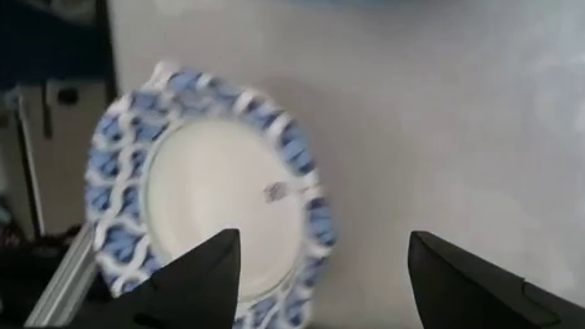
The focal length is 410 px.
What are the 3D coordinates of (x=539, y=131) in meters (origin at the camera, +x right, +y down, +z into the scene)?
(0.110, -0.015, 0.182)

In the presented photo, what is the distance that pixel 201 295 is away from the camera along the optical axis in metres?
0.07

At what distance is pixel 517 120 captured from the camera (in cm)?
18.6

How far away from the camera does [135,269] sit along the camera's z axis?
0.28 meters

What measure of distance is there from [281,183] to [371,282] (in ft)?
0.25

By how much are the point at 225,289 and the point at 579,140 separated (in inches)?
6.66

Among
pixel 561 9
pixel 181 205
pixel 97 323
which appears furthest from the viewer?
pixel 181 205

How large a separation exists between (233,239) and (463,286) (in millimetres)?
52

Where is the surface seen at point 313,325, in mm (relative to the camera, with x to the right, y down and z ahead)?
(13, 99, 244)

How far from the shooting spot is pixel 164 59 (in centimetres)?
27.6

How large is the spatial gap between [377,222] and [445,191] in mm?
39

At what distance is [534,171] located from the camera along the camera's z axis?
18.5 centimetres

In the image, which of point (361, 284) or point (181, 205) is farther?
point (181, 205)

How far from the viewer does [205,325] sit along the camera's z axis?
0.07m

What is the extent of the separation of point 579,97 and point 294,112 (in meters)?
0.13

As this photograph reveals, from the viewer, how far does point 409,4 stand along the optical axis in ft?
0.66

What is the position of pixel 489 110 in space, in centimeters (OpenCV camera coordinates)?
(9.1, -2.5, 19.0)

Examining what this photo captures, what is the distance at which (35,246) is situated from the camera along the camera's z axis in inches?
19.58

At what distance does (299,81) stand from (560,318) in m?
0.19

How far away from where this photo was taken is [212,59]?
256 mm

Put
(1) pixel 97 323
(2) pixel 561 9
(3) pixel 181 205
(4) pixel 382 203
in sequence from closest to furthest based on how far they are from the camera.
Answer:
(1) pixel 97 323, (2) pixel 561 9, (4) pixel 382 203, (3) pixel 181 205

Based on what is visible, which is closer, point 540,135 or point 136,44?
point 540,135
